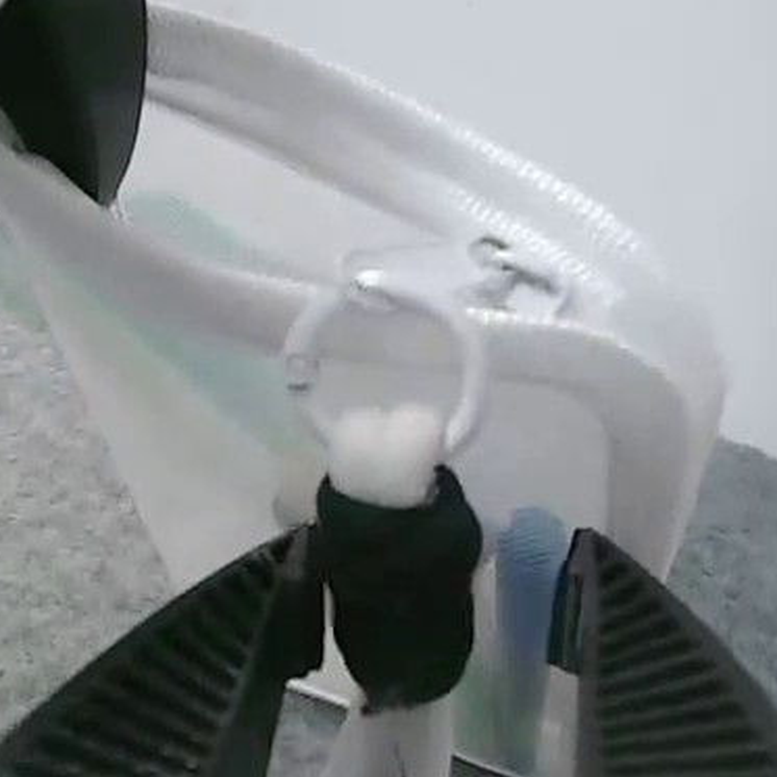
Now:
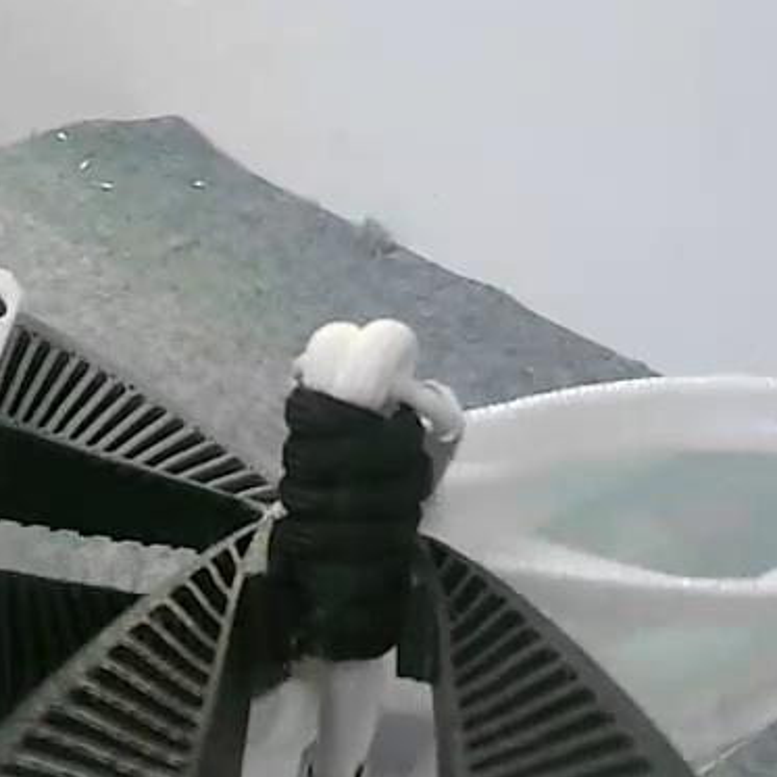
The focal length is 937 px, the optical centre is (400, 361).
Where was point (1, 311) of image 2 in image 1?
moved
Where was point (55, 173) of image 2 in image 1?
[21, 253]
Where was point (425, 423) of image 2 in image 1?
moved
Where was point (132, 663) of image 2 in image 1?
on the gripper
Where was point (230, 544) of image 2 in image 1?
on the gripper
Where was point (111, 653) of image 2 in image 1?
on the gripper
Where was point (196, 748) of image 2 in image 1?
on the gripper
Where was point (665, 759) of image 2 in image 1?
on the gripper
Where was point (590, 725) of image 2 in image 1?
on the gripper
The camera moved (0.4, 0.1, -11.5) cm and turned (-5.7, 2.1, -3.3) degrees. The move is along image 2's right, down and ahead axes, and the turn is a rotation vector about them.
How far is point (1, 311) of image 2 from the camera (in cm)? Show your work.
Same point in image 1: it moved, so can't triangulate
Depth ~ 13.9 cm
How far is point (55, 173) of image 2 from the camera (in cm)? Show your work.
Same point in image 1: (21, 253)
Lens distortion: small
With the camera's turn undone = (21, 253) rotated by (5.7, -2.1, 3.3) degrees = (-17, 131)
Disparity in x = -17 - 55 = -72 px
Pixels from centre = -17 - 400 = -417 px
Depth = (focal length * move right - pixels from centre * move ahead) / disparity = (937 * 0.4 - (-417) * (-11.5)) / (-72) = (374.8 - 4795.5) / (-72) = -4420.7 / (-72) = 61.4 cm
